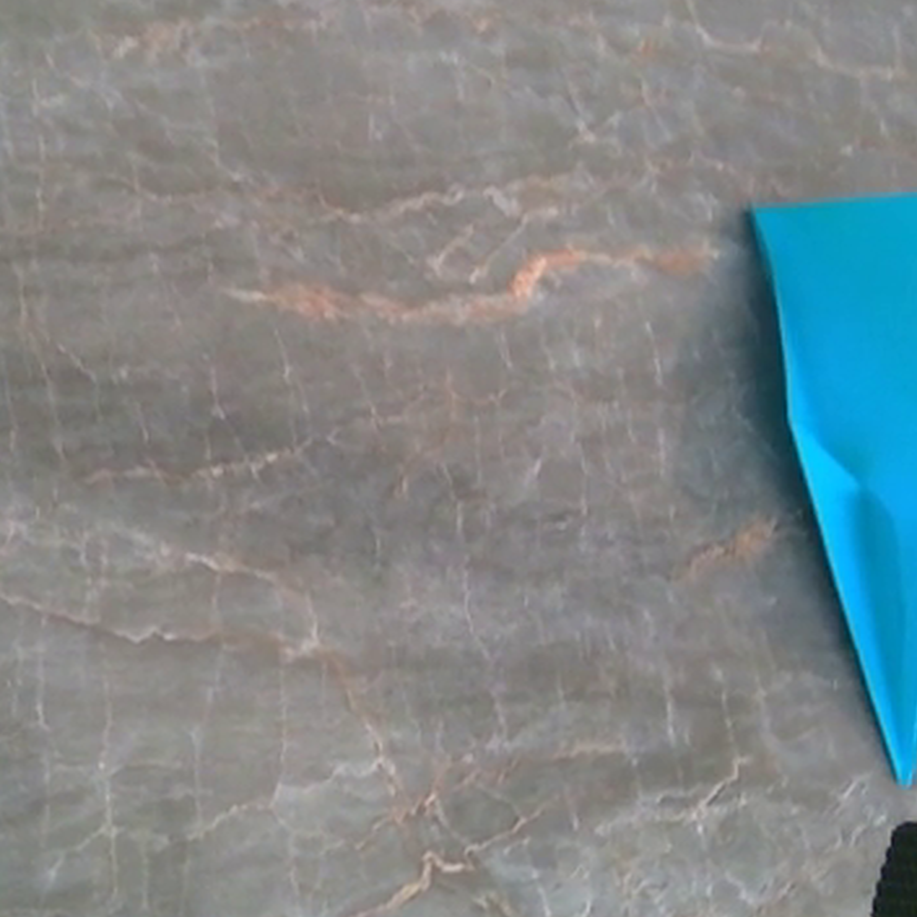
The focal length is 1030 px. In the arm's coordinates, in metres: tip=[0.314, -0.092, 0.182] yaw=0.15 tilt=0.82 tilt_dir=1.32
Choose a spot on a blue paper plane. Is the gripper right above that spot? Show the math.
Blue paper plane: at (876, 276)
Going straight down, the gripper lands at: (115, 820)
Offset right in the image ≈ 0.238 m
Offset up in the image ≈ 0.173 m
Image right, in the arm's axes = (cos(yaw), sin(yaw)) = (cos(0.15), sin(0.15)) = (0.989, 0.149)
Image up, in the arm's axes = (-sin(yaw), cos(yaw)) = (-0.149, 0.989)
Move = offset right * image right + offset up * image up = 0.238 * (0.989, 0.149) + 0.173 * (-0.149, 0.989) = (0.210, 0.207) m
New position = tip + move = (0.314, -0.092) + (0.210, 0.207) = (0.524, 0.115) m
Distance to move = sqrt(0.210^2 + 0.207^2) = 0.295 m
Lined up (within 0.02 m)? 0.295 >= 0.02, so no
